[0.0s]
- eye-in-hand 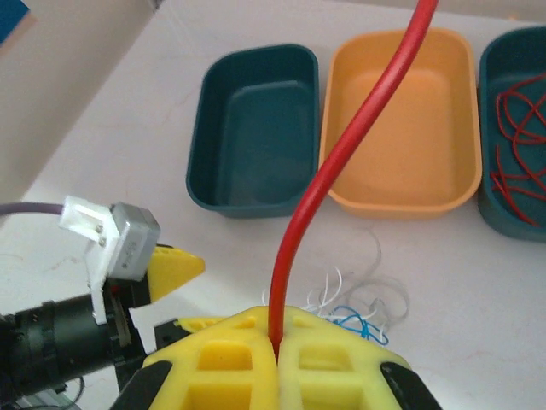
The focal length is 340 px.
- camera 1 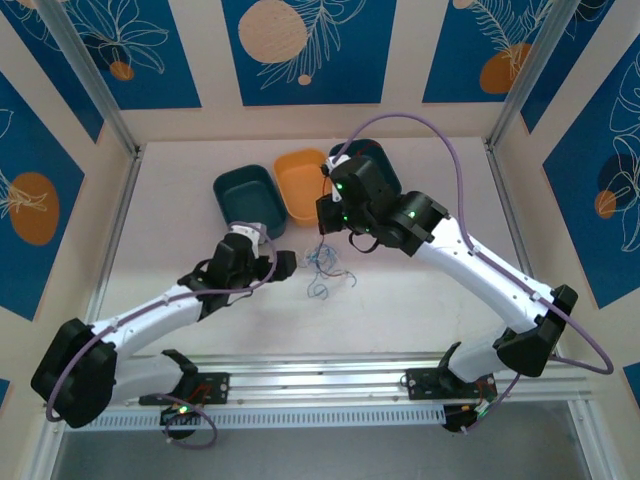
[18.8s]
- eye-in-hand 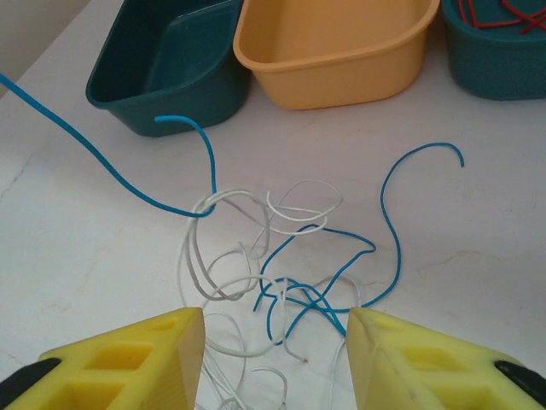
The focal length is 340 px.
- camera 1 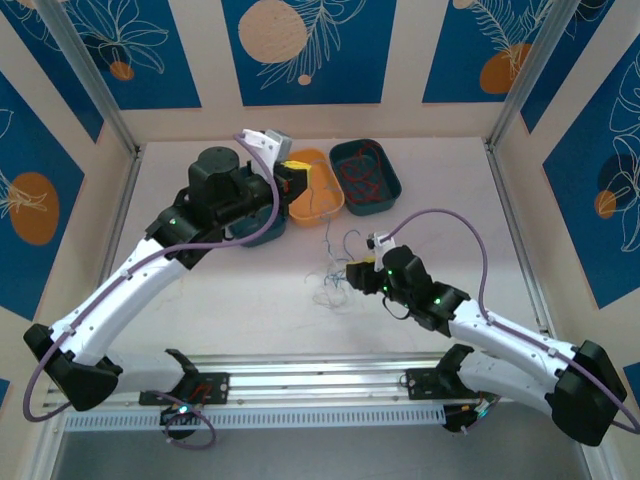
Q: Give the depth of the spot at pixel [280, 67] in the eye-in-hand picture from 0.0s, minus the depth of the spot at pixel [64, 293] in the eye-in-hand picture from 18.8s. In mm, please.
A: 184 millimeters
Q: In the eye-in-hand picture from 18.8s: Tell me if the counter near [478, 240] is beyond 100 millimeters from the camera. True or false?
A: True
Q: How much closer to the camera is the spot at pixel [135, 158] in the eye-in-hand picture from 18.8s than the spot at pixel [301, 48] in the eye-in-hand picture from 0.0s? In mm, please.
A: 85 millimeters
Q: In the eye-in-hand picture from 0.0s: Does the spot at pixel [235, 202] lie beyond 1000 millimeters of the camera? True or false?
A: False
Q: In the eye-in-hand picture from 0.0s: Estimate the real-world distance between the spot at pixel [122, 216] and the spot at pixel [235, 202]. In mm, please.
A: Approx. 246 millimeters
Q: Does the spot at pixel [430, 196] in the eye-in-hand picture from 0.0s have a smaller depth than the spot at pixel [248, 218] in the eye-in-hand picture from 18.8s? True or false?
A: False
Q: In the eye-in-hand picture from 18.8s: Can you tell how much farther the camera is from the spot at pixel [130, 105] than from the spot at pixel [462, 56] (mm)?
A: Approx. 69 millimeters
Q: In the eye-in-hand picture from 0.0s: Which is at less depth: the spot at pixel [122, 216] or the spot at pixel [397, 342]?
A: The spot at pixel [122, 216]
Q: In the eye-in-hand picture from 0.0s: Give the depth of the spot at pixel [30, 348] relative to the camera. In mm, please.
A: Approx. 212 millimeters
